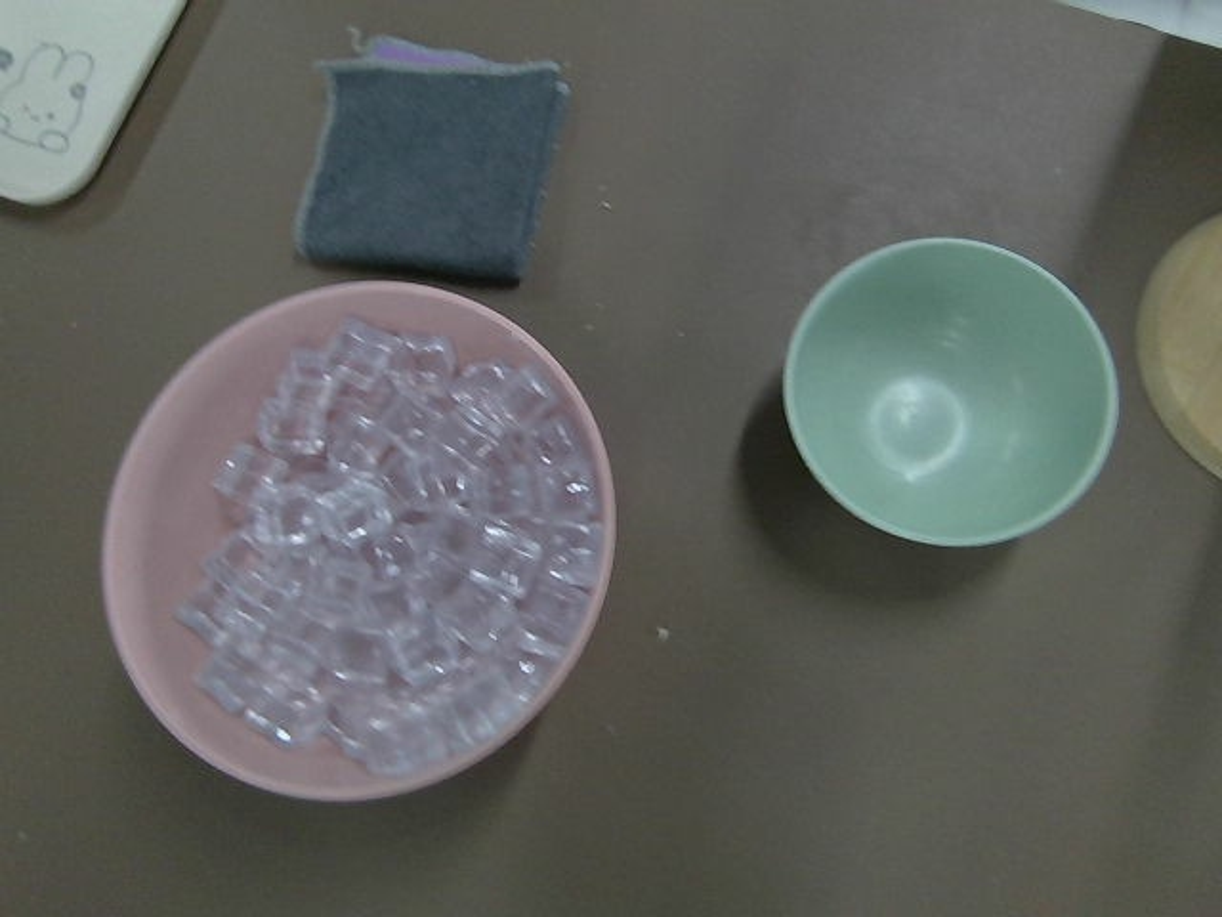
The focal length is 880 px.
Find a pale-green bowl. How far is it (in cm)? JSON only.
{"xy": [951, 402], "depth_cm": 41.3}
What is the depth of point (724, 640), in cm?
40.8
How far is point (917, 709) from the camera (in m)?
0.395
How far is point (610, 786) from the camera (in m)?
0.398
